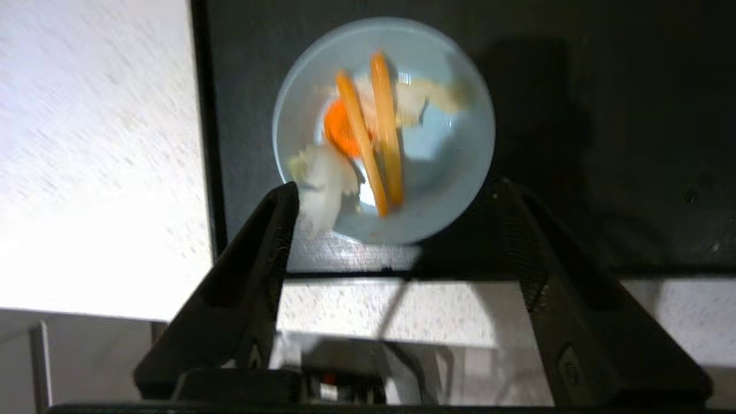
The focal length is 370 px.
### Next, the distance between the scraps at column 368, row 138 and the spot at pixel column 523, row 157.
About 10.9 centimeters

